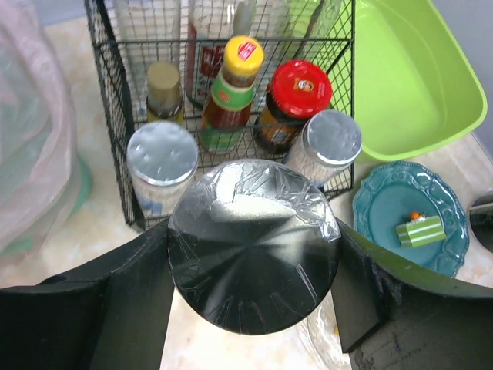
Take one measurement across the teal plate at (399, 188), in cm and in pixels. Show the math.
Physical span ~ 19.7 cm
Opposite edges: (361, 185), (468, 239)
Span in the image = sqrt((468 - 361)**2 + (239 - 185)**2) = 120 px
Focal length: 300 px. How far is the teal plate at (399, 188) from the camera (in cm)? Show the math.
Distance from the camera = focal length * physical span / span in the image = 300 * 19.7 / 120 = 49.2 cm
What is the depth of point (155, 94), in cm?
27.2
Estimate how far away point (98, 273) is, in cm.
8.0
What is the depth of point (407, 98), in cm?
55.6
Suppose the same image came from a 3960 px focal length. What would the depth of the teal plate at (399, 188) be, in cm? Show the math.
Distance from the camera = focal length * physical span / span in the image = 3960 * 19.7 / 120 = 650.1 cm
